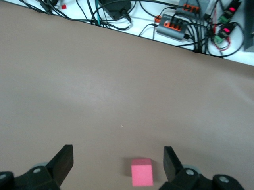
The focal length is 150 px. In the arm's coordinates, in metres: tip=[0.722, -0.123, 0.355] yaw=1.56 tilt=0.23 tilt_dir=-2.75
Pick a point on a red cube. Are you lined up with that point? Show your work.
Red cube: pixel (142, 171)
Going straight down, the gripper lands at: (135, 127)
Gap right in the image ≈ 0.019 m
Gap up in the image ≈ -0.124 m
Image right, in the arm's axes = (cos(yaw), sin(yaw)) = (cos(1.56), sin(1.56)) = (0.011, 1.000)
Image up, in the arm's axes = (-sin(yaw), cos(yaw)) = (-1.000, 0.011)
Move = gap right × image right + gap up × image up = 0.019 × (0.011, 1.000) + (-0.124) × (-1.000, 0.011) = (0.124, 0.018) m
Target = tip + move = (0.722, -0.123) + (0.124, 0.018) = (0.846, -0.105) m
Distance to move = √(0.124² + 0.018²) = 0.125 m
Lined up (within 0.02 m)? 0.125 ≥ 0.02, so no
